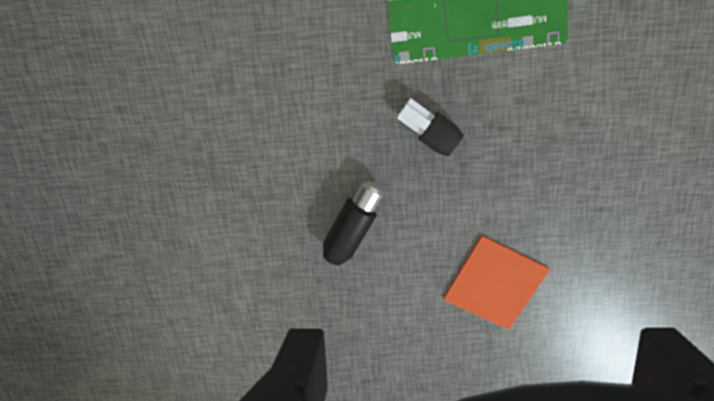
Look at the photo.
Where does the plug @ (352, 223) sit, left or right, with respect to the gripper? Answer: Left!
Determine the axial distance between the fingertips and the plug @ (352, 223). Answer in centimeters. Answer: Approximately 10.1 cm.
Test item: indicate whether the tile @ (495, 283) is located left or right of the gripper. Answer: Right, I think.
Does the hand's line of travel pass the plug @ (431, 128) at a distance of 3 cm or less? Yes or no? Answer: no
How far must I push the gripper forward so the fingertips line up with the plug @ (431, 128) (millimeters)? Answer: About 105 mm, forward only.
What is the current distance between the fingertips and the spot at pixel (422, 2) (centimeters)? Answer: 16.1 cm.
